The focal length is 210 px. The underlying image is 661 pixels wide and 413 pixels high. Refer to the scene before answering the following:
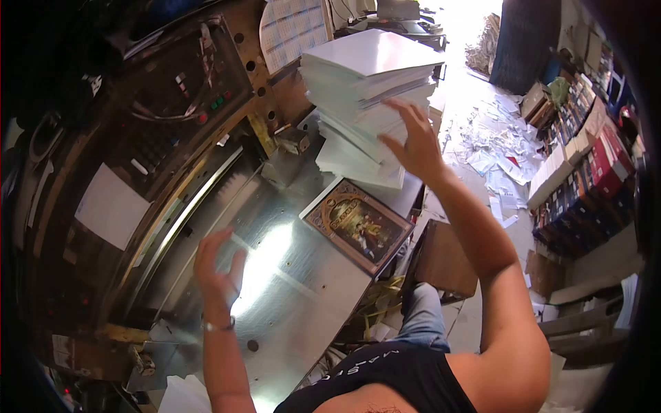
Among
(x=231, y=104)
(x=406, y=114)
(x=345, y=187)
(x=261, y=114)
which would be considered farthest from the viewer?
(x=345, y=187)

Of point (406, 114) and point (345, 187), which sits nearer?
point (406, 114)

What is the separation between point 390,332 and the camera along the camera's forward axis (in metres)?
1.066

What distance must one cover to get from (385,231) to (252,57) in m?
0.621

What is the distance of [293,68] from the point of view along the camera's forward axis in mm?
563

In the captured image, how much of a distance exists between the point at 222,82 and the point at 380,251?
596mm

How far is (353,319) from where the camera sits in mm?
1150

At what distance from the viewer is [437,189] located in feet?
1.086

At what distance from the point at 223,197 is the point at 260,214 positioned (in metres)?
0.243

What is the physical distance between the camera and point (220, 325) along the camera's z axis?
0.294 metres

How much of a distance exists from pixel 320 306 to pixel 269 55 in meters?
1.130

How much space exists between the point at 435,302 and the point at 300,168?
683 millimetres

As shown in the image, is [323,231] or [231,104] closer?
[231,104]

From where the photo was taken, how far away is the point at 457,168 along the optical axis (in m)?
1.496

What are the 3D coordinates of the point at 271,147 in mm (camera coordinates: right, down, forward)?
(-178, -199, 679)

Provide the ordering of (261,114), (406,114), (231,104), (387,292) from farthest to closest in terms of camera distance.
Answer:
(387,292), (261,114), (231,104), (406,114)

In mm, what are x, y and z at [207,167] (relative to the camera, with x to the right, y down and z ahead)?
(-360, -120, 578)

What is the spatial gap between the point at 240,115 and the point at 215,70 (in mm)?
172

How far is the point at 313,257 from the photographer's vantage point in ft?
2.113

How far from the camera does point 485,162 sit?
140.9 centimetres

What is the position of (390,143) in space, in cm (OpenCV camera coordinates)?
(11.5, -11.2, 35.2)

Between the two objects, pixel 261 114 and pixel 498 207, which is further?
pixel 498 207

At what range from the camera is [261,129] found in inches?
24.50
